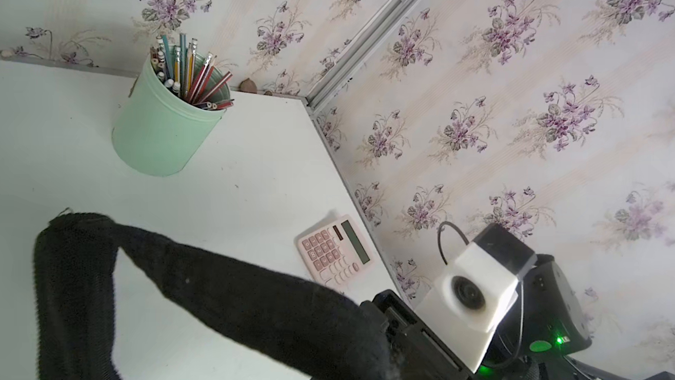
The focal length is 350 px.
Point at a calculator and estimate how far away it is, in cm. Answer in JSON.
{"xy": [335, 254], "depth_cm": 70.6}
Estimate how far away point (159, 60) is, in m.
0.427
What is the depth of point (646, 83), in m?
0.630
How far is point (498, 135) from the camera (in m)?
0.767
